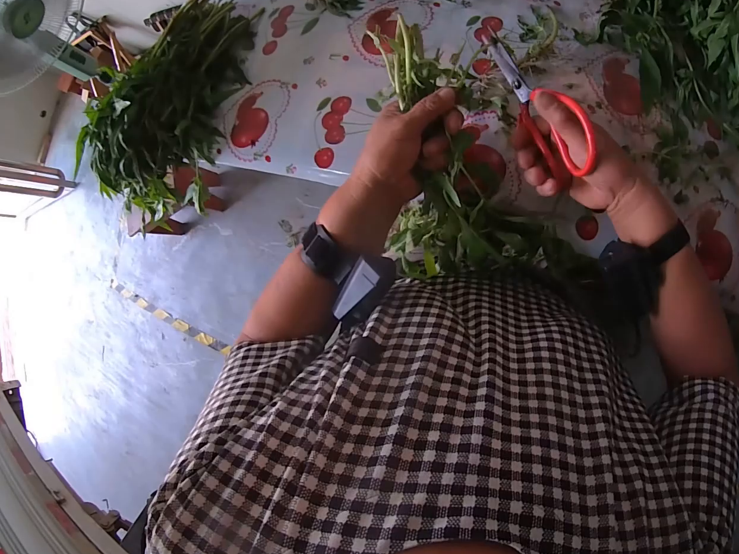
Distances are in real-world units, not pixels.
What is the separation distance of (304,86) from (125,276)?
1.943m

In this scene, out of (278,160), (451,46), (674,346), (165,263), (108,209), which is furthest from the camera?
(108,209)

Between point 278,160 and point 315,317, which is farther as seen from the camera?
point 278,160

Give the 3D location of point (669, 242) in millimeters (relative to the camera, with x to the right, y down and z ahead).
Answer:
(262, -33, 240)

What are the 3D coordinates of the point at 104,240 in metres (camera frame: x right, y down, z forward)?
(-1.788, -0.249, 1.966)

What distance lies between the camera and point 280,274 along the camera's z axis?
1.165ft

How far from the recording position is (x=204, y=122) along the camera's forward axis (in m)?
0.458

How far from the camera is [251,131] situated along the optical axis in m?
0.451

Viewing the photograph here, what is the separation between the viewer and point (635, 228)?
25.7cm

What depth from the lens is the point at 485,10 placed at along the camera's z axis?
0.357m

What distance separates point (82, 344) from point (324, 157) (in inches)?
110.05

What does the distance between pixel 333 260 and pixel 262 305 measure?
93mm

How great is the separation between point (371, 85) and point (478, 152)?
0.521ft

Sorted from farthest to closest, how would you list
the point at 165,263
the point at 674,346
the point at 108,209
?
1. the point at 108,209
2. the point at 165,263
3. the point at 674,346

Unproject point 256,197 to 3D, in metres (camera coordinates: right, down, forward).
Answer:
(-0.461, -0.323, 1.414)

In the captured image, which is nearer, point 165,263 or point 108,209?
point 165,263

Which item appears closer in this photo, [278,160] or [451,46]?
[451,46]

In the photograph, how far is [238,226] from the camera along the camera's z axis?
140.2 centimetres

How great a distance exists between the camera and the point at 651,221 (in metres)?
0.242

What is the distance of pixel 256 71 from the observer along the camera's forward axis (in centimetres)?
45.7

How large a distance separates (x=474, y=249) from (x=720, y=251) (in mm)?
312

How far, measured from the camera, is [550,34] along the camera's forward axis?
0.318 metres

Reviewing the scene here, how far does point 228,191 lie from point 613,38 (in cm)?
151.8
